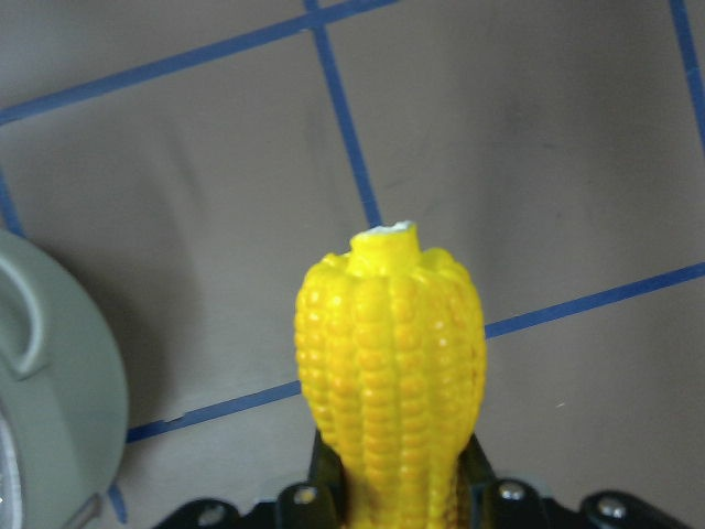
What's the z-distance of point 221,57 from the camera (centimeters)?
34.1 cm
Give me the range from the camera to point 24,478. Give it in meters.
0.241 m
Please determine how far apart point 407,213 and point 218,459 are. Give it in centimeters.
22.7 cm
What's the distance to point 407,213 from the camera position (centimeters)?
35.6 cm
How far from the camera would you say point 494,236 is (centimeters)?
35.9 cm
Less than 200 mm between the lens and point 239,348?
no
